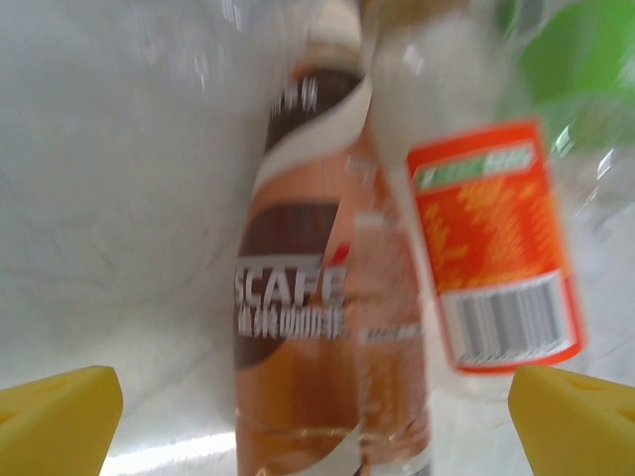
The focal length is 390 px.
* **closer to viewer pixel (458, 335) vs pixel (204, 53):** pixel (458, 335)
* **closer to viewer the brown coffee bottle at (328, 298) vs pixel (322, 96):** the brown coffee bottle at (328, 298)
* **closer to viewer pixel (452, 392) vs pixel (21, 19):** pixel (21, 19)
* **closer to viewer the orange label at (497, 248) vs pixel (203, 342):** the orange label at (497, 248)
* **straight-line distance pixel (458, 335) to pixel (21, 19):** 17 cm
* **pixel (72, 186) depth (from camera):** 13 cm
* **Euclidean the brown coffee bottle at (328, 298)–the orange label at (497, 248):** 5 cm
